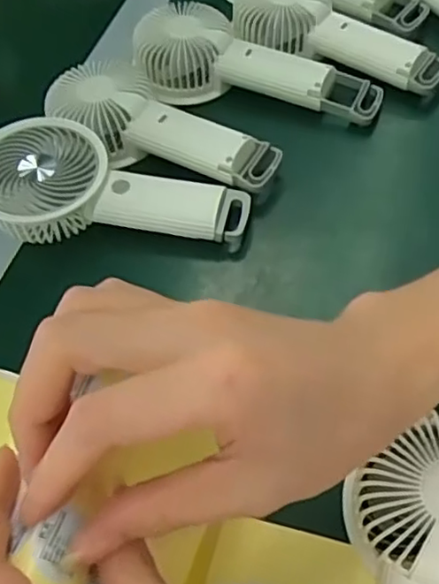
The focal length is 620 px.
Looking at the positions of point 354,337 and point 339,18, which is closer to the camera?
point 354,337

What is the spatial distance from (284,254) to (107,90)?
0.178 m

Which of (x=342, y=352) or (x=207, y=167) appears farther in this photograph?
(x=207, y=167)

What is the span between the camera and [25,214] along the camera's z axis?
0.395m

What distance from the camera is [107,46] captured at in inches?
26.60

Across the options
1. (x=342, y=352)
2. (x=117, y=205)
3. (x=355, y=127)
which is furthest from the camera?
(x=355, y=127)

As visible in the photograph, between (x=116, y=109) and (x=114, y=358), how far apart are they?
28.3cm

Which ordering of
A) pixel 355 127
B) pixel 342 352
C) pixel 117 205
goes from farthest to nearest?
pixel 355 127
pixel 117 205
pixel 342 352

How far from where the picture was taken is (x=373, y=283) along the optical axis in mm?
401

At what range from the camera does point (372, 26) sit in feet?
1.606

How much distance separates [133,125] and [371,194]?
0.580 feet

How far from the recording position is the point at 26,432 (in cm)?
20.7

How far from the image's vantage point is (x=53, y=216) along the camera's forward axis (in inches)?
15.63

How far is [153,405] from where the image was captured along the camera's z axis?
0.191m

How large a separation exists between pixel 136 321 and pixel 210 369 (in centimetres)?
3.4

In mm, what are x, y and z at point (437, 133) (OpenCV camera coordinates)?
(163, -118, 454)

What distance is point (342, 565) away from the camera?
307 millimetres

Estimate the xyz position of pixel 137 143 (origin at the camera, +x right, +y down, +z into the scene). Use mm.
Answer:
(-59, -108, 446)

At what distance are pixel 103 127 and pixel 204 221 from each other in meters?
0.113

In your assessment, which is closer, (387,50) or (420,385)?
(420,385)

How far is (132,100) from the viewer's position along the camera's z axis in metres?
0.445

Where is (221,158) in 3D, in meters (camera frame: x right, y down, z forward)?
(0.001, -0.092, 0.422)

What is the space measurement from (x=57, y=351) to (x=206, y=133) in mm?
272
